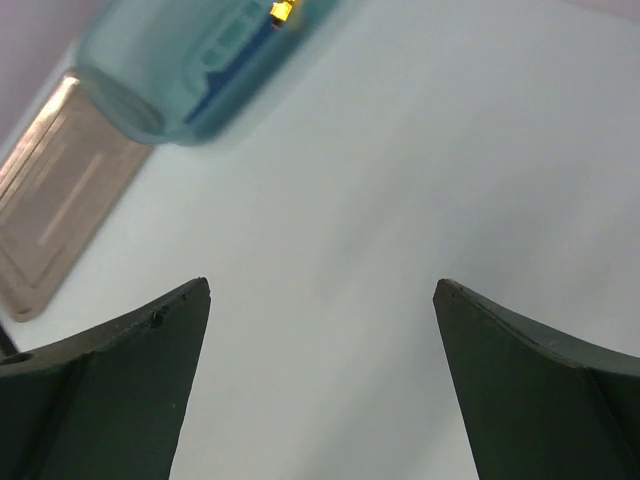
Point (71, 426) and point (161, 451): how much farther off is the second one?
a: 4 cm b: 1 cm c: 2 cm
a
Point (558, 285) and point (75, 223): how much farther off is the second one?
a: 22 cm b: 38 cm
a
Point (448, 432) and point (37, 268): how much farther off is the second one?
a: 22 cm b: 12 cm c: 6 cm
a
What's the camera's distance to point (434, 228)?
a: 24 cm b: 37 cm c: 58 cm
b
Please estimate how far point (558, 285) lies from point (75, 223).
a: 59 cm b: 35 cm c: 101 cm
a
